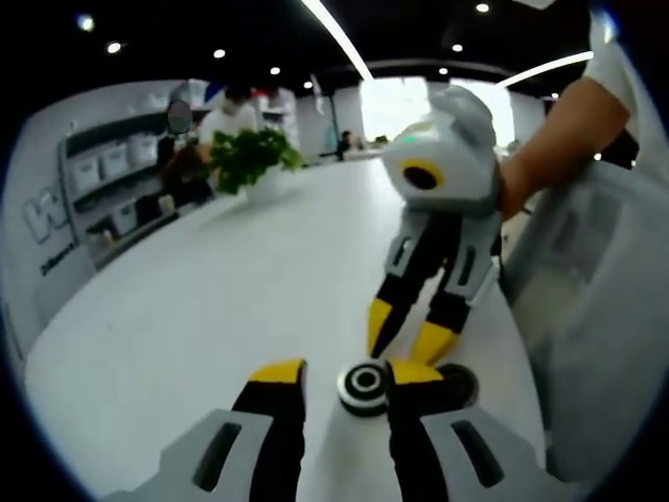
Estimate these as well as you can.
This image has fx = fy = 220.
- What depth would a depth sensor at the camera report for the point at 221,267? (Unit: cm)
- 35.8 centimeters.
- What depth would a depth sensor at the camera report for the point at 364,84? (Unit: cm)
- 367.9 centimeters.
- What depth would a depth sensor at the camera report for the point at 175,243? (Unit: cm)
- 55.6 centimeters.
